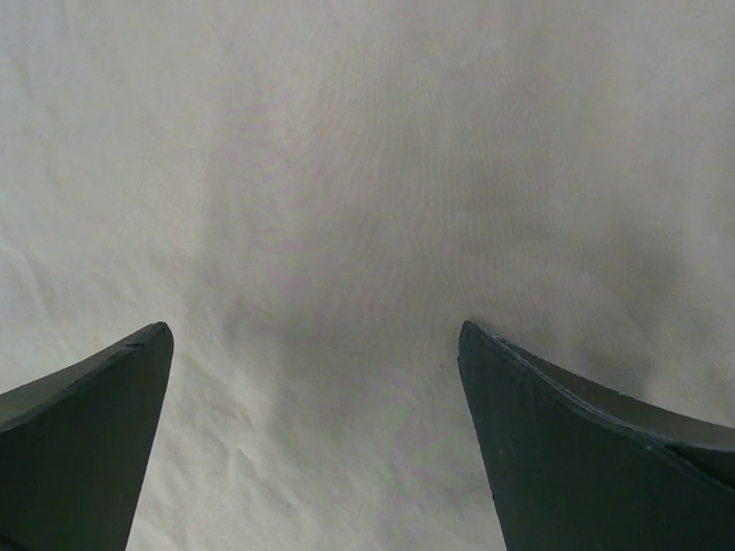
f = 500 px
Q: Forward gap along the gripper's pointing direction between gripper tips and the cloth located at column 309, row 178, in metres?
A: approximately 0.053 m
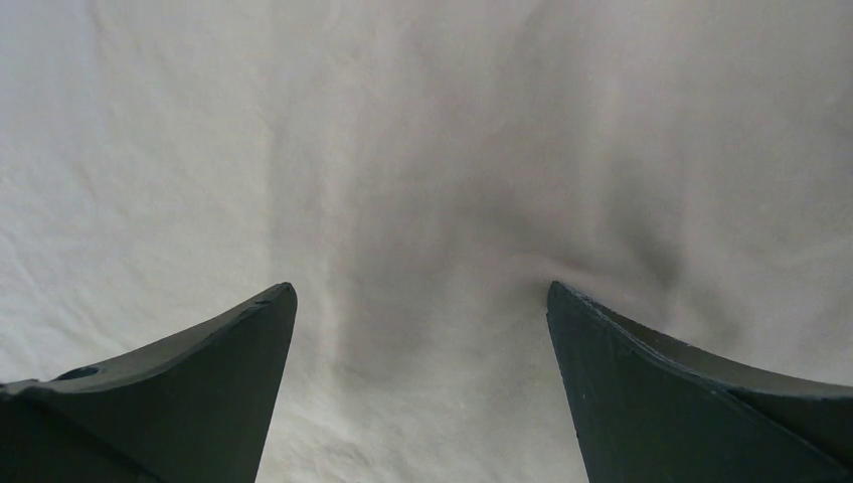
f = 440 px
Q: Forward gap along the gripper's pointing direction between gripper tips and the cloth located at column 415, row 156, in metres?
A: approximately 0.045 m
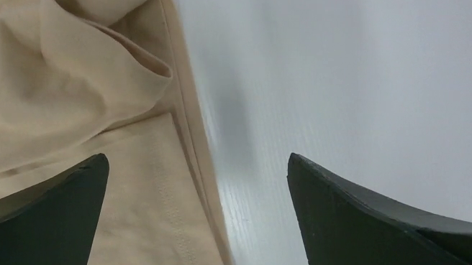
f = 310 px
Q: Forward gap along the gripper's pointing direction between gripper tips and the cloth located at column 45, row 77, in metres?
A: approximately 0.064 m
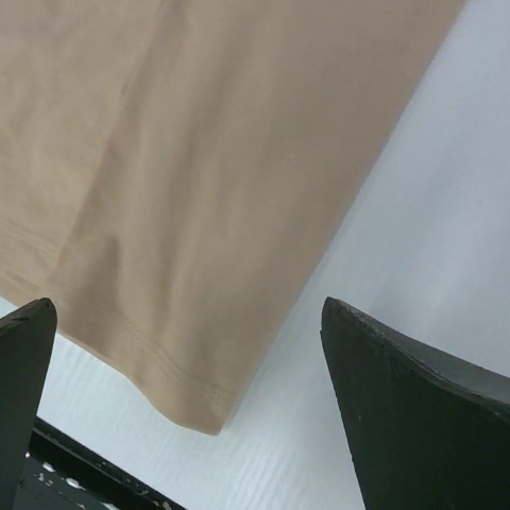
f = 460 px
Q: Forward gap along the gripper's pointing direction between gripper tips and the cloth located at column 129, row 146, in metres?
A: approximately 0.098 m
